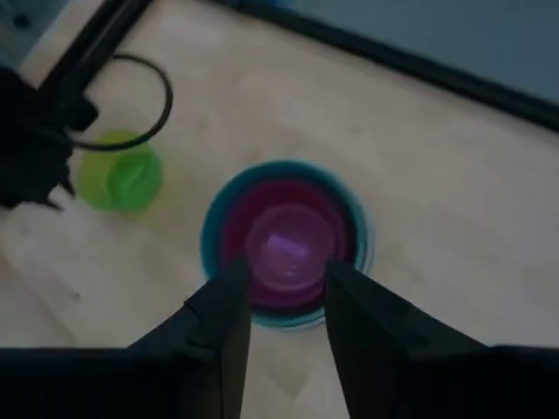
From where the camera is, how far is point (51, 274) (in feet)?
1.70

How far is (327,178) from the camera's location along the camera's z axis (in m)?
0.36

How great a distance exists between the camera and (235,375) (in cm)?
7.8

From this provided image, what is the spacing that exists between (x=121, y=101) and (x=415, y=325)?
0.62m

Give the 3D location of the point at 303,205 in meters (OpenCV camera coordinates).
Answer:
(0.023, -0.004, 0.388)

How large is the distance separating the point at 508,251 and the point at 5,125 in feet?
1.55

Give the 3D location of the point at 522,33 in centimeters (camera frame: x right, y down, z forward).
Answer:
(28.5, -20.8, 47.0)

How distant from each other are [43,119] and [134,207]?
22.2cm

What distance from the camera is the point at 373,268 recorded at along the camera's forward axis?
42.5 cm

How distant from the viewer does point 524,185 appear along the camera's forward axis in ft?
1.37

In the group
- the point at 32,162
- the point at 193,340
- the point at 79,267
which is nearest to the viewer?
the point at 193,340

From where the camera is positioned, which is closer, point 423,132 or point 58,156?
point 58,156

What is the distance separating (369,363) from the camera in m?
0.07

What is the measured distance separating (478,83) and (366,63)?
13.3 cm

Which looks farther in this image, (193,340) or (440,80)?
(440,80)

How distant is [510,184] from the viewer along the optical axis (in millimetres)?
422

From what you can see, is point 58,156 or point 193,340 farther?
point 58,156

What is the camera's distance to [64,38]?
651 mm

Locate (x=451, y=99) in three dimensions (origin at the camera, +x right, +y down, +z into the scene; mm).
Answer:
(202, -130, 464)

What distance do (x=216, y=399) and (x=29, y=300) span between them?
1.924 feet

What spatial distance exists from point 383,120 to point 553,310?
263 mm

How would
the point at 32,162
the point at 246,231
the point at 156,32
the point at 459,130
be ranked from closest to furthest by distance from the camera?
the point at 32,162
the point at 246,231
the point at 459,130
the point at 156,32

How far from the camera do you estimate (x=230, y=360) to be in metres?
0.07
